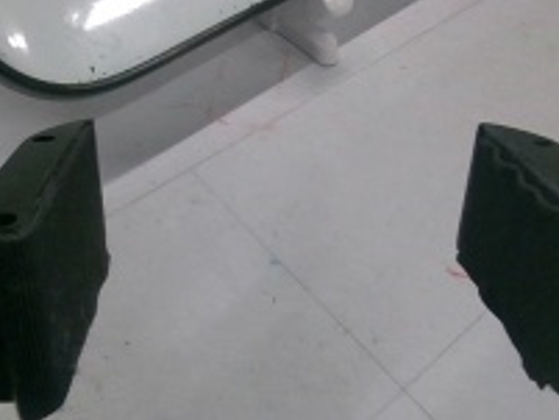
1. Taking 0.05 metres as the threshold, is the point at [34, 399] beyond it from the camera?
Yes
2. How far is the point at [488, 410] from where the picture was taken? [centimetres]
15.9
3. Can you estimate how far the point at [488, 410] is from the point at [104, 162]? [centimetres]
13.4
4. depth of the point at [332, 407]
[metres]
0.154
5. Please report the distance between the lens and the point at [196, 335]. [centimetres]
16.2
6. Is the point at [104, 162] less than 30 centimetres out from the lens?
Yes
